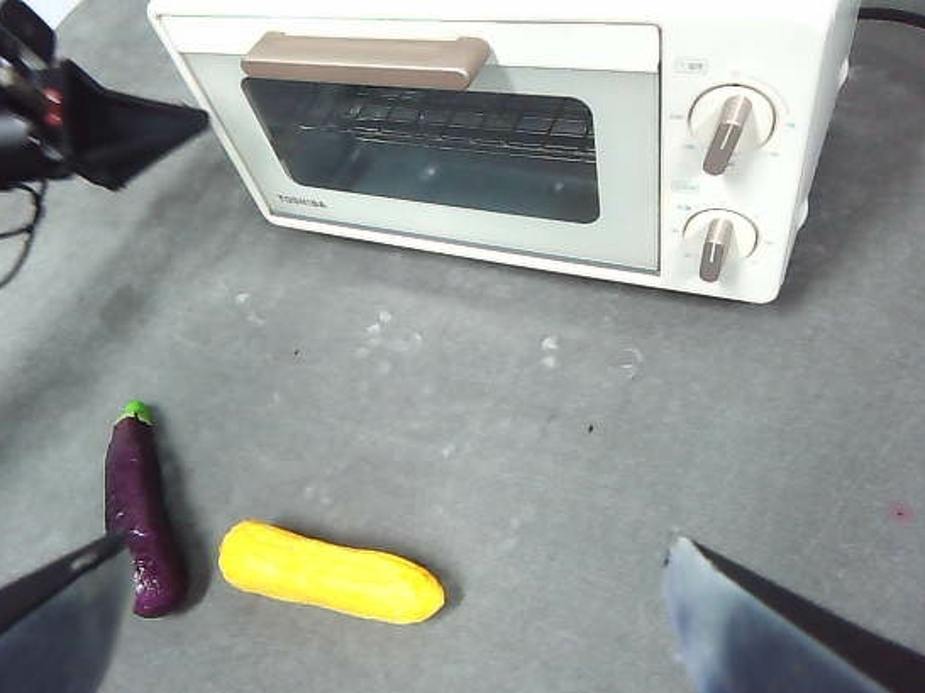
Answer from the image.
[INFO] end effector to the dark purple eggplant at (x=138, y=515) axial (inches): 11
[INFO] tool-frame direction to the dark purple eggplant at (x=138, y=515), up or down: down
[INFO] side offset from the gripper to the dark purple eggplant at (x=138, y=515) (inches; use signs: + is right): -6
